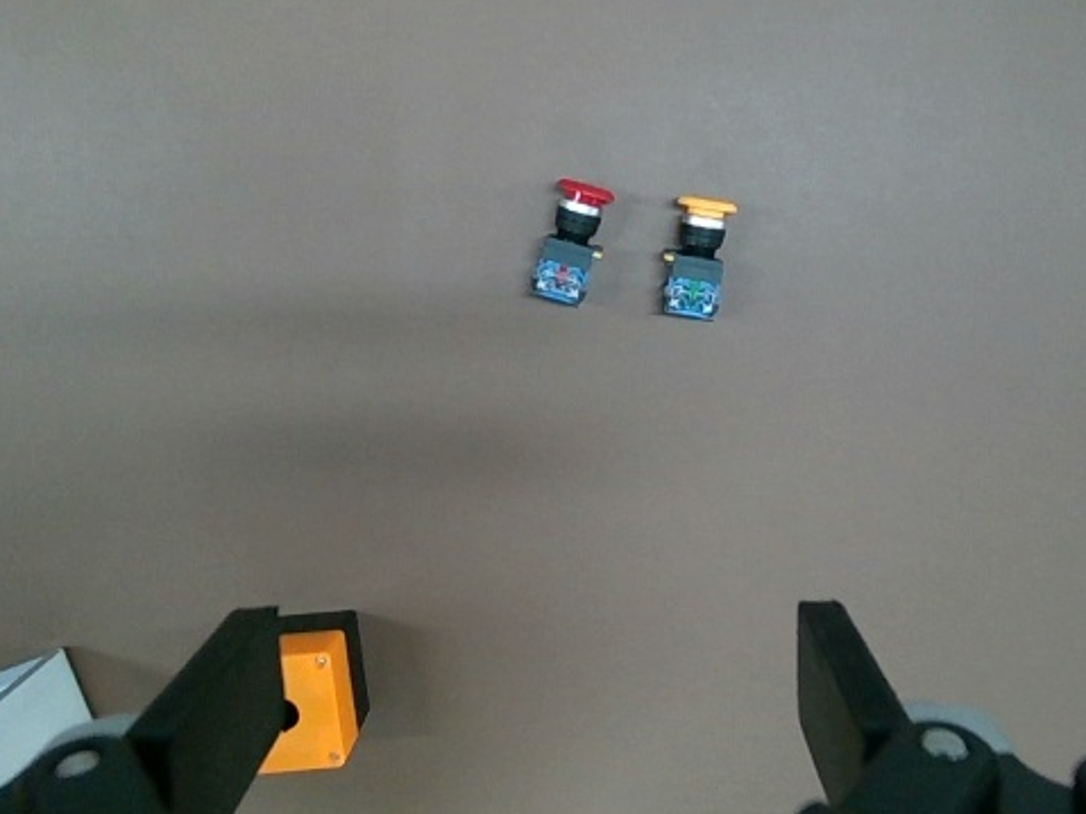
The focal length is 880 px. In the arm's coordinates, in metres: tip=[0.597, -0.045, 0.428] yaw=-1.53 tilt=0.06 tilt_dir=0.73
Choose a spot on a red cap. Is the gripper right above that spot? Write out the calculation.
Red cap: pixel (583, 193)
Going straight down, the gripper lands at: (598, 342)
Gap right in the picture ≈ -0.007 m
Gap up in the picture ≈ 0.098 m
Picture right, in the arm's axes = (cos(yaw), sin(yaw)) = (cos(-1.53), sin(-1.53)) = (0.041, -0.999)
Picture up, in the arm's axes = (-sin(yaw), cos(yaw)) = (0.999, 0.041)
Move = gap right × picture right + gap up × picture up = -0.007 × (0.041, -0.999) + 0.098 × (0.999, 0.041) = (0.098, 0.011) m
New position = tip + move = (0.597, -0.045) + (0.098, 0.011) = (0.695, -0.034) m
Length of the move = √(0.098² + 0.011²) = 0.099 m
Lined up (within 0.02 m)? 0.099 ≥ 0.02, so no
